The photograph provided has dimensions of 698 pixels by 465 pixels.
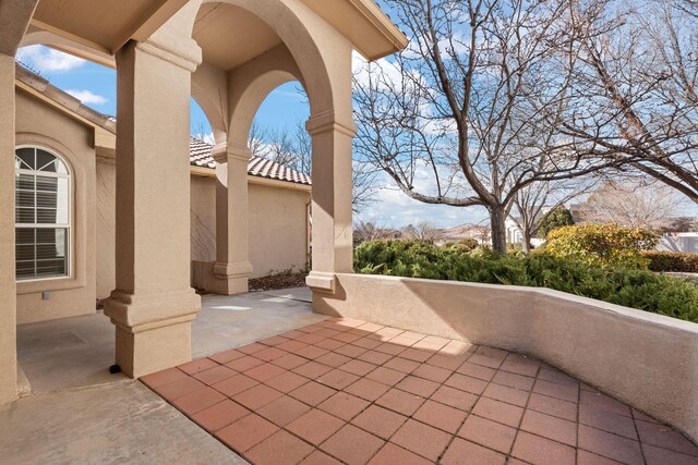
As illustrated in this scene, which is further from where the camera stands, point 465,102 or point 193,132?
point 193,132

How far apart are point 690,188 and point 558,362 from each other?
6.96m

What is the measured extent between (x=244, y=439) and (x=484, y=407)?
5.53 ft

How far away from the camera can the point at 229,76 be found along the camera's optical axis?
6.66m

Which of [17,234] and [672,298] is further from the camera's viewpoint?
[17,234]

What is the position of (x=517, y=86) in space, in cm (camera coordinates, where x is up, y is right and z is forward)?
(232, 267, 514)

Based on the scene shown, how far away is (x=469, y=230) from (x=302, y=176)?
13.1 meters

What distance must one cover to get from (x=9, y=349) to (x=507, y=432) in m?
3.62

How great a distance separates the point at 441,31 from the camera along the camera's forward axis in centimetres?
530

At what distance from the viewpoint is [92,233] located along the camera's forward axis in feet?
17.5

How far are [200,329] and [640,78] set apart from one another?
26.7 feet

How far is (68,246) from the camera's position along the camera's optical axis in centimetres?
511

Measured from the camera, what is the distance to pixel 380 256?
6.65 meters

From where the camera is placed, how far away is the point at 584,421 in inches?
87.9

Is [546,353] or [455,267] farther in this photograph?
[455,267]

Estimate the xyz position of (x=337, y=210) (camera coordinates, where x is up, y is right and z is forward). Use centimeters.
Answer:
(33, -17, 487)

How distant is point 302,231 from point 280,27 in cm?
618

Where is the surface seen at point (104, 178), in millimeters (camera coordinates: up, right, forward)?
(1042, -4677, 6191)

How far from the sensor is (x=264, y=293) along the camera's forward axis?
6.59 metres

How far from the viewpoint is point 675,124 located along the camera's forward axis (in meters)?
5.67

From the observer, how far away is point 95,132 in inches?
205

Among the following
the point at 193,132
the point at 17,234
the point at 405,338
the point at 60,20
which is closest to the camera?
the point at 60,20

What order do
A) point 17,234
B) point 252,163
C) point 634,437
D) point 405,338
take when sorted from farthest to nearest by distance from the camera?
point 252,163 → point 17,234 → point 405,338 → point 634,437
